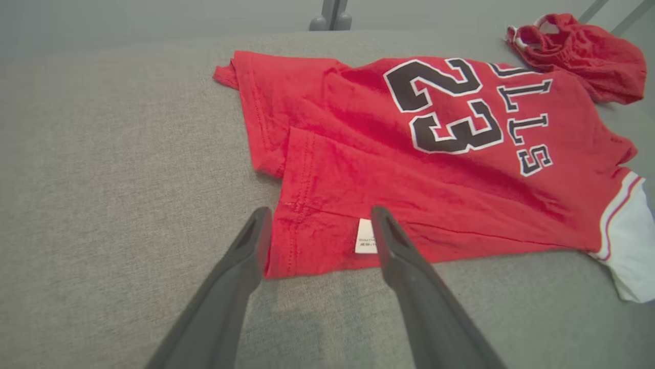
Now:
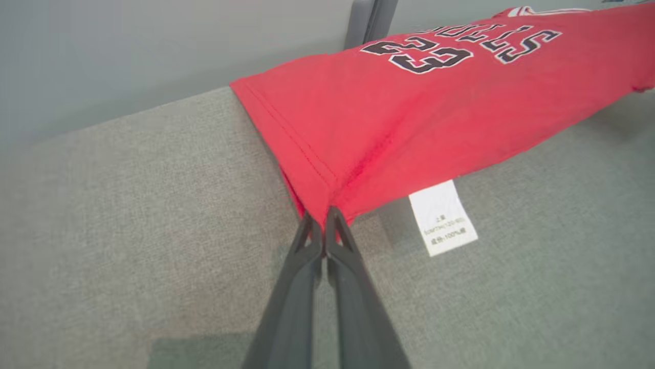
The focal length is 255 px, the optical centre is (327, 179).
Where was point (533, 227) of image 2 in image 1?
hidden
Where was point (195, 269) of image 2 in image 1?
[121, 110]
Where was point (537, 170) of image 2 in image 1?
hidden
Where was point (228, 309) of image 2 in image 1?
[137, 132]
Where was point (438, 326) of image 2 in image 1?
hidden
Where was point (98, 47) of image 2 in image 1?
[103, 20]
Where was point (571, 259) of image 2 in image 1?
hidden
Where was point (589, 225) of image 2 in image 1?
hidden
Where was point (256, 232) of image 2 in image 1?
[174, 96]
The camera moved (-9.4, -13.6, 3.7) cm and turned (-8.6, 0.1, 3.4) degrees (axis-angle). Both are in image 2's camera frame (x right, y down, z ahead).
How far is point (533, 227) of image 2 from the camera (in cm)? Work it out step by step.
Match in image 1: hidden, so can't triangulate
Depth by eye ≈ 19.7 cm
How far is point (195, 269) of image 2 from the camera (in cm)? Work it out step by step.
Match in image 1: (121, 110)
Lens distortion: too large to triangulate
Depth by eye ≈ 16.0 cm
